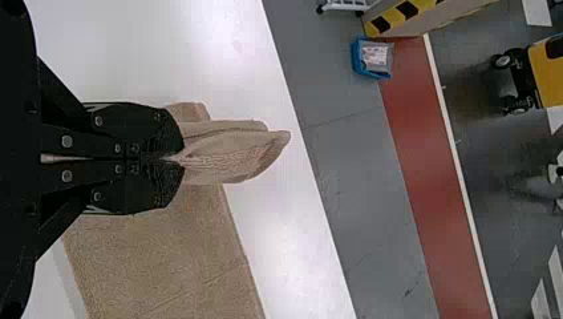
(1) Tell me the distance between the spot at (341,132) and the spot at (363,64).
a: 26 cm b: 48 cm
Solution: b
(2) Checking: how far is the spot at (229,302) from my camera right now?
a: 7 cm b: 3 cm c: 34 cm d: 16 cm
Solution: c
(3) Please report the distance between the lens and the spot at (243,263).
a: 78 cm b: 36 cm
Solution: b
